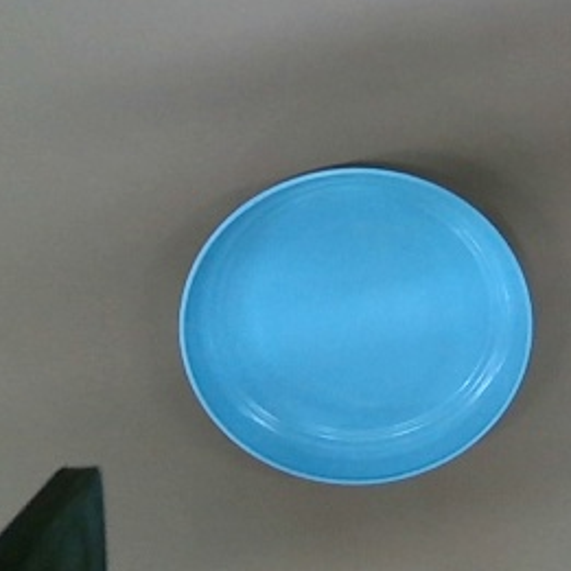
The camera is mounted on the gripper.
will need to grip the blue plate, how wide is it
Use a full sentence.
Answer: The real width of the blue plate is roughly 7.7 in.
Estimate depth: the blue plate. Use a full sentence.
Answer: From the viewpoint of this photo, the blue plate is 19.4 in away.
